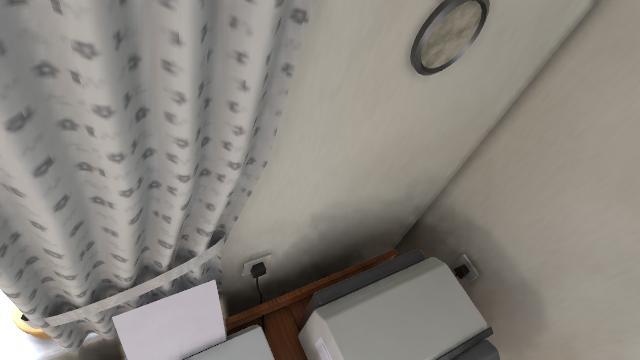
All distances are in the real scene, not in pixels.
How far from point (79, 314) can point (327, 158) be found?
56.9cm

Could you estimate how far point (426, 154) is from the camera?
1092mm

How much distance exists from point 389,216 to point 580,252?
0.564 meters

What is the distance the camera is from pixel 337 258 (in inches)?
58.92

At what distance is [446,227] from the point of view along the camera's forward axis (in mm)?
1445

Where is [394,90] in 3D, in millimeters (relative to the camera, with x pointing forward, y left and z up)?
(766, -145, 174)

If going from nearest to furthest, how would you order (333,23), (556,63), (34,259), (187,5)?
(187,5) → (333,23) → (34,259) → (556,63)

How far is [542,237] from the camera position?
1.111m

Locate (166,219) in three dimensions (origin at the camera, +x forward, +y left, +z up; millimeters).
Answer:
(656, 255, -66)

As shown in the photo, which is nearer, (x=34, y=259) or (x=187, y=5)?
(x=187, y=5)

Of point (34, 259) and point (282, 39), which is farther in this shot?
point (34, 259)

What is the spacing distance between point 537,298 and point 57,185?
4.075 ft

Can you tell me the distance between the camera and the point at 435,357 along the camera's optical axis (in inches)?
37.22

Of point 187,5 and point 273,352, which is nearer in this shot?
point 187,5

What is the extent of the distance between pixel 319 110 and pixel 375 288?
54.1 centimetres

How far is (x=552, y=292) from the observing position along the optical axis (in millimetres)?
1127

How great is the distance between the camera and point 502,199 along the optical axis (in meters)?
1.197

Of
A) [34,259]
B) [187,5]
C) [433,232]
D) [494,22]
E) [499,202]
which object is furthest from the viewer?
[433,232]

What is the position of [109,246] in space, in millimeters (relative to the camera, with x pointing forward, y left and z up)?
(658, 351, -111)

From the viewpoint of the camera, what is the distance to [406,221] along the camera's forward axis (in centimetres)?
152.9

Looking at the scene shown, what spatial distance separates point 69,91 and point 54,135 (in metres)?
0.069

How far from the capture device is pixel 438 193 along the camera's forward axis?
143.2cm

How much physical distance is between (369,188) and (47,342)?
0.854 metres
